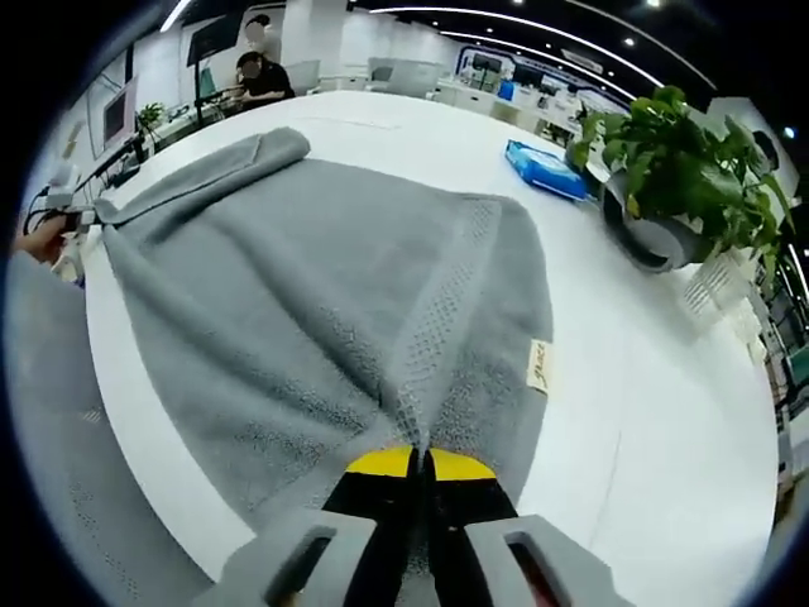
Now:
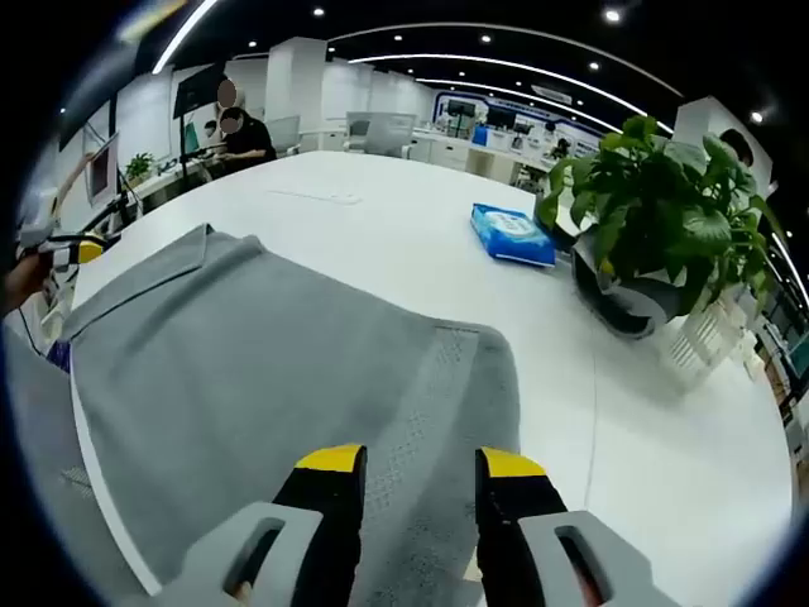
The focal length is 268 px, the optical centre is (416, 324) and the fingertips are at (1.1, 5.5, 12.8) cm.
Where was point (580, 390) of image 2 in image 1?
[605, 293]
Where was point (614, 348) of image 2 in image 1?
[636, 277]
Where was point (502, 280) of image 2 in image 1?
[538, 201]
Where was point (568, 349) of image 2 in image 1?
[595, 265]
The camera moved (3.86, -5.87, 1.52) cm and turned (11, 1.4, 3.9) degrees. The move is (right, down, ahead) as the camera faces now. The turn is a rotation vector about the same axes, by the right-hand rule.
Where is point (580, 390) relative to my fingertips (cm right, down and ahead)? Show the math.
Same point in image 1: (605, 293)
Lens distortion: too large to triangulate
Depth: about 20.8 cm
Right of the camera: about 15.1 cm
Down from the camera: about 6.0 cm
Offset = (right, down, depth) - fingertips = (15.1, 6.0, 20.8) - (1.1, 5.5, 12.8) = (14.0, 0.5, 8.0) cm
Between the fingers? no
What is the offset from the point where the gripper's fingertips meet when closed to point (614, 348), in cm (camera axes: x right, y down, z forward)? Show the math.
Same point in image 1: (636, 277)
Lens distortion: too large to triangulate
Depth: about 25.8 cm
Right of the camera: about 24.0 cm
Down from the camera: about 2.9 cm
Offset = (right, down, depth) - fingertips = (24.0, 2.9, 25.8) - (1.1, 5.5, 12.8) = (22.9, -2.6, 13.0) cm
Between the fingers? no
